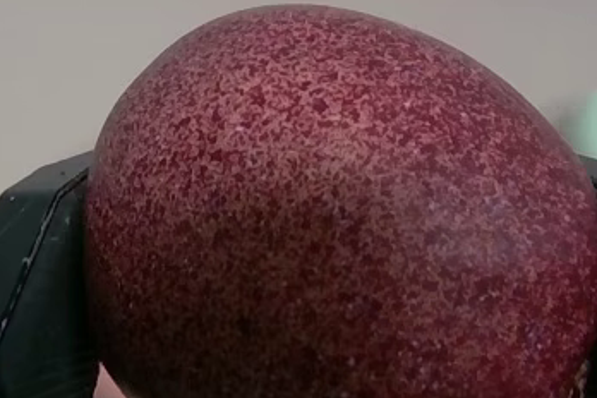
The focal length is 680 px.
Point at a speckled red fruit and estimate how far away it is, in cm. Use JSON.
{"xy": [347, 256], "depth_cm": 6.3}
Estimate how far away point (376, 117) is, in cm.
6.6
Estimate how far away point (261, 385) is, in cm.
6.5
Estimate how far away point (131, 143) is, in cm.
7.4
